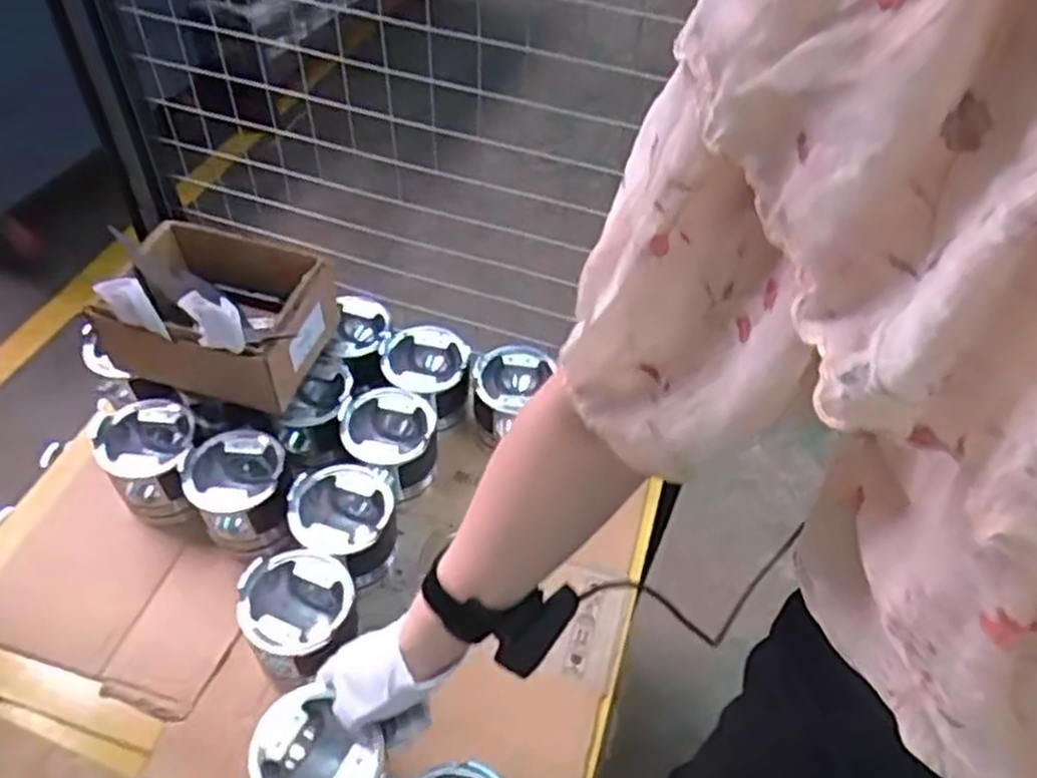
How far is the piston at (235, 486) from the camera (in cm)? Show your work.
Opposite edges: (240, 430), (240, 558)
Real size ≈ 13.3 cm
Size in pixels = 558 - 430 = 128 px
Focal length ≈ 800 px
Depth = focal length * real size / size in pixels = 800 * 13.3 / 128 = 83.1 cm
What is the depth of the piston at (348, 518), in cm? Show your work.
Opposite edges: (357, 464), (358, 588)
Real size ≈ 12.5 cm
Size in pixels = sqrt((358 - 357)^2 + (588 - 464)^2) = 124 px
Depth = focal length * real size / size in pixels = 800 * 12.5 / 124 = 80.6 cm
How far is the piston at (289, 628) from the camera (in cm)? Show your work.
Opposite edges: (293, 550), (293, 689)
Real size ≈ 12.9 cm
Size in pixels = 689 - 550 = 139 px
Depth = focal length * real size / size in pixels = 800 * 12.9 / 139 = 74.2 cm
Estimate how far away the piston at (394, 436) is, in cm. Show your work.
Opposite edges: (397, 388), (398, 499)
Real size ≈ 12.2 cm
Size in pixels = sqrt((398 - 397)^2 + (499 - 388)^2) = 111 px
Depth = focal length * real size / size in pixels = 800 * 12.2 / 111 = 87.9 cm
